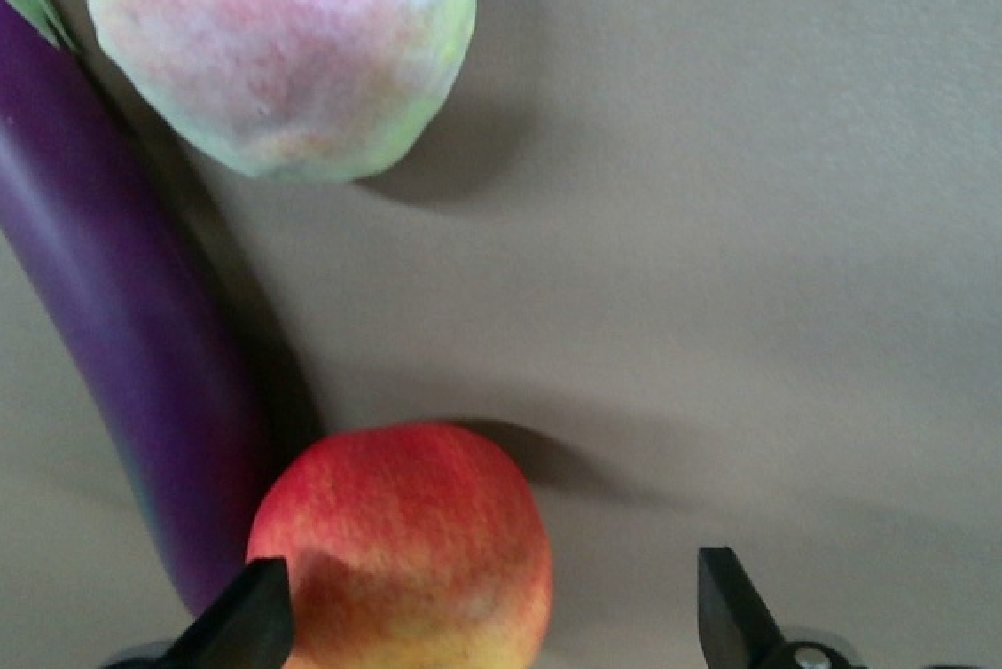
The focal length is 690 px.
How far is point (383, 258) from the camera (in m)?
0.197
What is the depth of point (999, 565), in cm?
19.5
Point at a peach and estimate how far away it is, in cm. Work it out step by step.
Position in the image: (291, 22)
Endpoints: (96, 32), (470, 32)
Span in pixels = 470 - 96 = 374 px
True span: about 7.4 cm
Distance from the camera = focal length * true span / span in pixels = 690 * 7.4 / 374 = 13.7 cm
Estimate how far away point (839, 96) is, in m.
0.169
